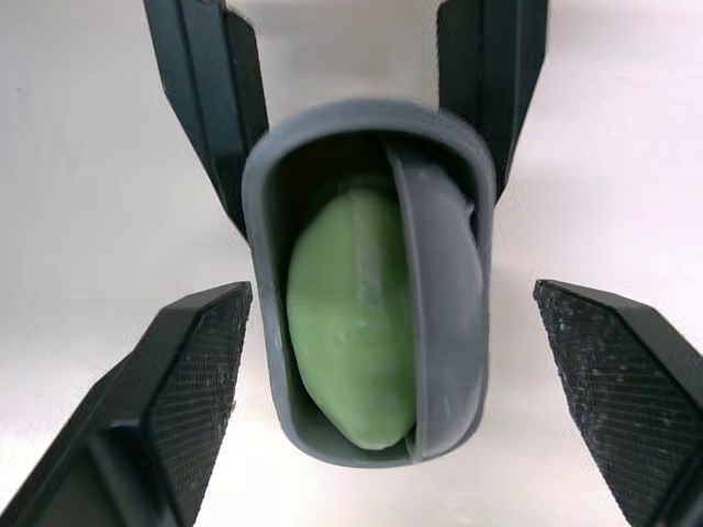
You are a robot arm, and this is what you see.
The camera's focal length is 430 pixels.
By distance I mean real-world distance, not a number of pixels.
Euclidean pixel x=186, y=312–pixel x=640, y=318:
77 mm.
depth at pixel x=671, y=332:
68 mm.
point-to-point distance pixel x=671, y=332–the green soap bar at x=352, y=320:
52 mm.
